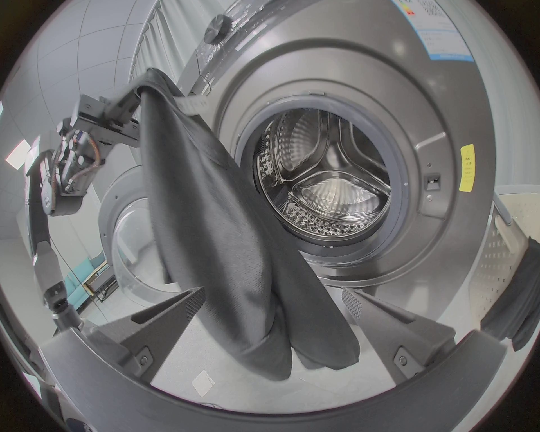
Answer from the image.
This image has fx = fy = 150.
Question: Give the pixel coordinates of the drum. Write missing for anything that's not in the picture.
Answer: 332,196

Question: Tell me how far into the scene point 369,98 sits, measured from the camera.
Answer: About 11.9cm

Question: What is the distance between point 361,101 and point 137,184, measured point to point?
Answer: About 46.1cm

